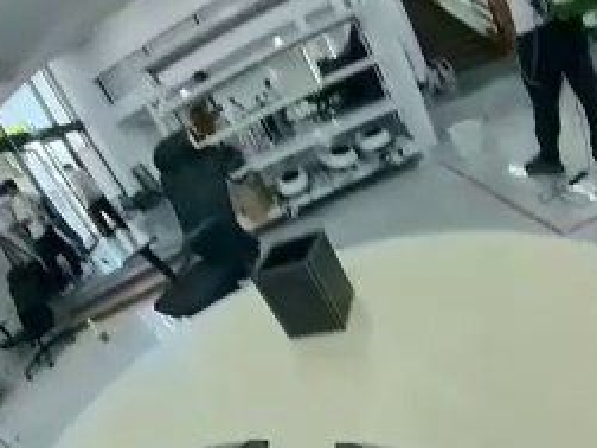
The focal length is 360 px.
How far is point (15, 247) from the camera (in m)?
4.05
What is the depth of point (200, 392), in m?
0.51
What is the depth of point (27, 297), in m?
3.38
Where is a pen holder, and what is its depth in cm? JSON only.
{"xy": [304, 285], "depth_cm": 45.0}
